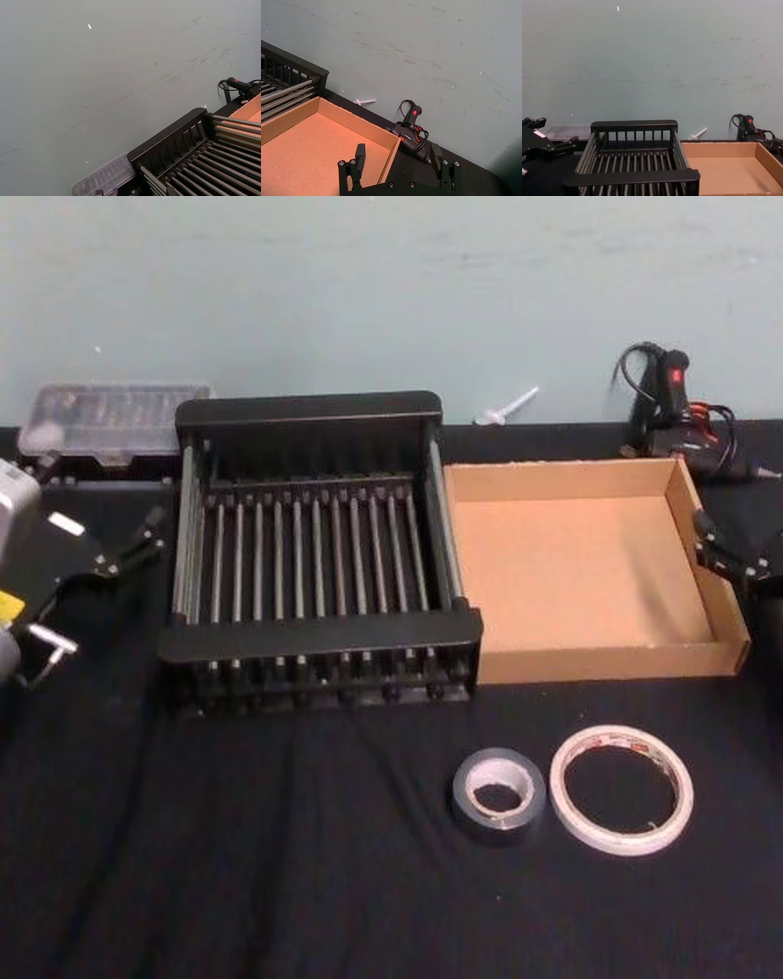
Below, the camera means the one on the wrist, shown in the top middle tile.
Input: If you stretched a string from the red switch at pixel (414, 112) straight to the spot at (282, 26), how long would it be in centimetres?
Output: 44.4
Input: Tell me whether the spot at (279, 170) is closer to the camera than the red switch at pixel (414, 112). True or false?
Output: True.
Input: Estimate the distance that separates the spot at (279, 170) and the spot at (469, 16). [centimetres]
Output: 42.3
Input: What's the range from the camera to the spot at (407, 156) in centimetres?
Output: 34.4
